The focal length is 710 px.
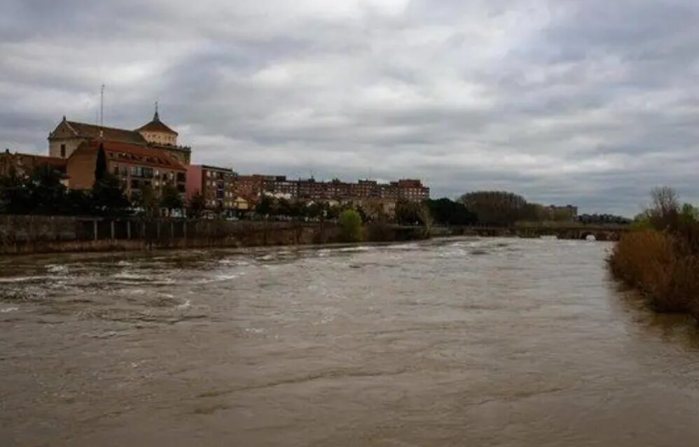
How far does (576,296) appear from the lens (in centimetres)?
2898

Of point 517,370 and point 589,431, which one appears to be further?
point 517,370

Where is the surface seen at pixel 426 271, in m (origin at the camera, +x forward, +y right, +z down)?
(43.56, 4.72, 2.91)

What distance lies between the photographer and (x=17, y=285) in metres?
31.9

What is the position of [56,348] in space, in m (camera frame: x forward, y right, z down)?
(16.30, -6.69, 2.85)

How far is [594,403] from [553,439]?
230 cm

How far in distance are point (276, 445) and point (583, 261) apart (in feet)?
169

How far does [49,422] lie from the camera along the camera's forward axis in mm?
10375

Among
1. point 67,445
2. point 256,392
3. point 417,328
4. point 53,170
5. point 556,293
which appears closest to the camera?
point 67,445

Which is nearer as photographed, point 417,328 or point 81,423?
point 81,423

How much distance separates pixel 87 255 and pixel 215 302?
1451 inches

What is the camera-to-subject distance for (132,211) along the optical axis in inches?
3088

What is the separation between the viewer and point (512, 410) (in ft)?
37.1

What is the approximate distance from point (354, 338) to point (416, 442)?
8.36 meters

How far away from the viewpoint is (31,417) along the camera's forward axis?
10594 millimetres

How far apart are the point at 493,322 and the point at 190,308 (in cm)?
996

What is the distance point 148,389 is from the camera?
12.4m

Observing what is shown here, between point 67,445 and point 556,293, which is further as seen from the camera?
point 556,293

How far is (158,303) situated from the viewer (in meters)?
25.0

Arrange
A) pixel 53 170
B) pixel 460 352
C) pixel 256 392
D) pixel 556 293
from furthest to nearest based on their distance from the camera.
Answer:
1. pixel 53 170
2. pixel 556 293
3. pixel 460 352
4. pixel 256 392

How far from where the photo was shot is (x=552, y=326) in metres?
20.3

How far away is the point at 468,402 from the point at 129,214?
69493 millimetres

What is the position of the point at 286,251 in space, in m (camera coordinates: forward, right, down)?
(71.88, -6.38, 2.82)
